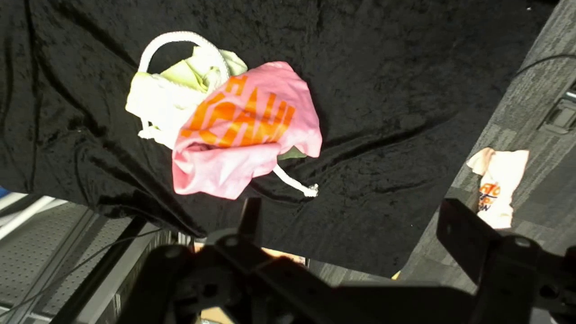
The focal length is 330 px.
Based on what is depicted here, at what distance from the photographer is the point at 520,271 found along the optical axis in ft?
0.301

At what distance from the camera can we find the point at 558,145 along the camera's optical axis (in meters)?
1.428

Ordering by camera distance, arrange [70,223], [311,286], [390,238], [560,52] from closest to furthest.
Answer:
[311,286] → [390,238] → [560,52] → [70,223]

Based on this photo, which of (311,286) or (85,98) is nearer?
(311,286)

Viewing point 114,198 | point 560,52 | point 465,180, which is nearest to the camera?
point 114,198

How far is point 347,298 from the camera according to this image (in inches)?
3.23

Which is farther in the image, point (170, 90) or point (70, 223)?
point (70, 223)

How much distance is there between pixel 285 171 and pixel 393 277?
1.221 feet

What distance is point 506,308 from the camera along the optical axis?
0.076 meters

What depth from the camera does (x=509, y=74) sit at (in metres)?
0.498

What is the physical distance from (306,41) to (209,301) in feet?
1.547

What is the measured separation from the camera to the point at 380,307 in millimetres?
86

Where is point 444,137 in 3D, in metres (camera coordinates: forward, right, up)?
(0.565, 0.265, 0.046)

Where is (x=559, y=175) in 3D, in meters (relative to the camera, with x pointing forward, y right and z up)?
(1.503, 1.226, -0.053)

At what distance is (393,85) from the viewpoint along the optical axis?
0.533 meters

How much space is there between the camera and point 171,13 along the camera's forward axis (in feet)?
1.714

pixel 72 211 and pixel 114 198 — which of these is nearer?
pixel 114 198

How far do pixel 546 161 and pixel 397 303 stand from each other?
5.850 feet

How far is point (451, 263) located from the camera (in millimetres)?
1863

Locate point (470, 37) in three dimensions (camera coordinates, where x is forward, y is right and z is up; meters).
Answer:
(0.481, 0.263, 0.184)

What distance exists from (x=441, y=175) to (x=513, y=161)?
1.125 m

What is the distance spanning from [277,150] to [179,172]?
0.135 metres

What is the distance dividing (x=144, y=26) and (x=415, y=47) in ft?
1.417
